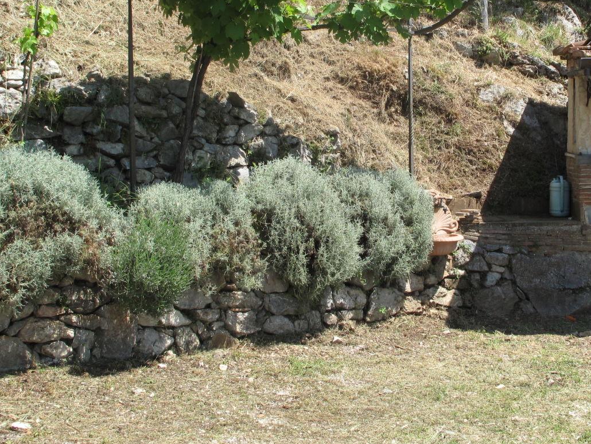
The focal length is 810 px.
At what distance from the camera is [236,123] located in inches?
338

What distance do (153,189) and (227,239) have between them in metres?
0.76

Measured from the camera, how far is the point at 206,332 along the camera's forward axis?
280 inches

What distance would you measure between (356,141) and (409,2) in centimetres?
191

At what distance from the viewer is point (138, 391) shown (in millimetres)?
6253

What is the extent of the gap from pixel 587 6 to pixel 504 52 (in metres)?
3.67

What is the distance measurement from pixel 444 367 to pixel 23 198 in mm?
3677

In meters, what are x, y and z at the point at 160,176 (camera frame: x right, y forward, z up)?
(-1.29, 8.03, 0.45)

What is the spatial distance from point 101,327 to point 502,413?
3.15 metres

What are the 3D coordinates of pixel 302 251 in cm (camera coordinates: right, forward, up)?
(6, 722, -26)

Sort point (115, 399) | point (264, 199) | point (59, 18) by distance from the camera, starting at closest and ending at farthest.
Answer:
point (115, 399), point (264, 199), point (59, 18)

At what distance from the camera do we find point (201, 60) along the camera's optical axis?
775 centimetres

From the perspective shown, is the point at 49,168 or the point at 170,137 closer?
the point at 49,168

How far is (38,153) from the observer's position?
6642 millimetres

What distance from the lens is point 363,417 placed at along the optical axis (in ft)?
19.5

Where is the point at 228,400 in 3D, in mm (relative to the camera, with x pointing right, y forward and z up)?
(-486, 6224, -1303)

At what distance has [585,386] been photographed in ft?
21.5

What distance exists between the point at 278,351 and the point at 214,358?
1.89 feet

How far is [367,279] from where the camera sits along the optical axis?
788 cm

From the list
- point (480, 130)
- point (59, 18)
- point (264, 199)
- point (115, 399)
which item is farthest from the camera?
point (480, 130)

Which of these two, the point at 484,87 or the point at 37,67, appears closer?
the point at 37,67

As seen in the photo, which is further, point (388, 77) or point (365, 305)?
point (388, 77)

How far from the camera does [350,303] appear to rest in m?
7.84
